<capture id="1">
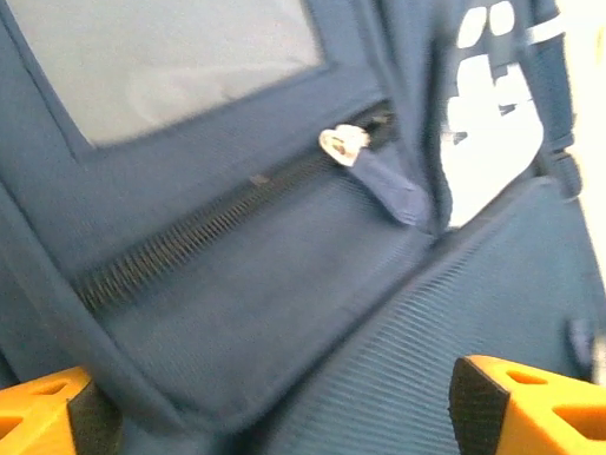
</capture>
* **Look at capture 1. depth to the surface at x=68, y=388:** 78 mm
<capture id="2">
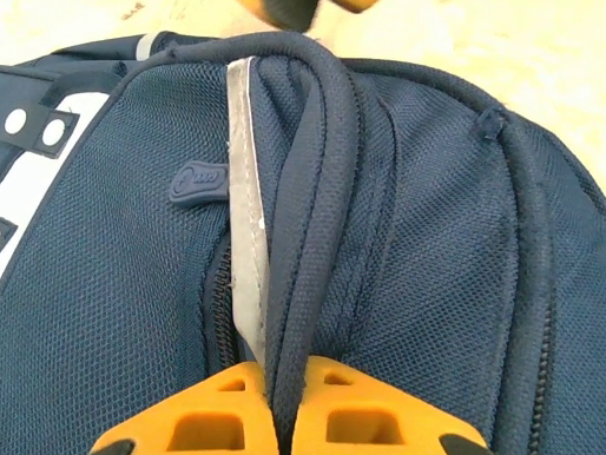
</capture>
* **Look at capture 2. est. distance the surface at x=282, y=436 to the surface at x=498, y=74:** 290 mm
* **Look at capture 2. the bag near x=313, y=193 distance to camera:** 83 mm
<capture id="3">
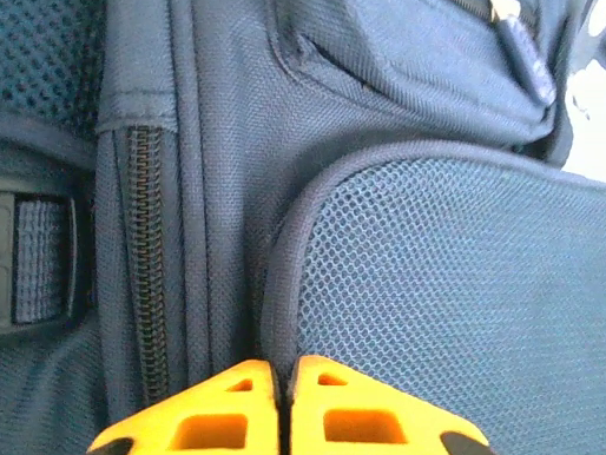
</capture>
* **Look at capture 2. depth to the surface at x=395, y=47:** 331 mm
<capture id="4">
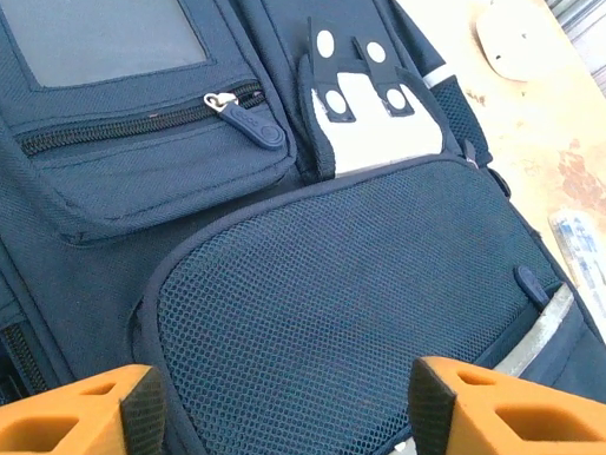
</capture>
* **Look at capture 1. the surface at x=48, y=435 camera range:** 66 mm
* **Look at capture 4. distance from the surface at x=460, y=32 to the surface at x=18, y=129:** 531 mm
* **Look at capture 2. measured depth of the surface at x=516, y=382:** 101 mm
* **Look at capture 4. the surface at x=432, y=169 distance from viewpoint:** 258 mm
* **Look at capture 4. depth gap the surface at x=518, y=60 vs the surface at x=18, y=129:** 386 mm
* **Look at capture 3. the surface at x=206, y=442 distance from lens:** 73 mm
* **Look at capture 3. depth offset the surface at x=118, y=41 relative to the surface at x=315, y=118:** -22 mm
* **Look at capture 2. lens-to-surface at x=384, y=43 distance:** 337 mm
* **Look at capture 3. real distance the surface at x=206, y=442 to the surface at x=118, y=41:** 76 mm
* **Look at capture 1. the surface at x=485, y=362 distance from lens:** 88 mm
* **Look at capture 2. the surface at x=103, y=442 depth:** 62 mm
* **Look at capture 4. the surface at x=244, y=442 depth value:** 144 mm
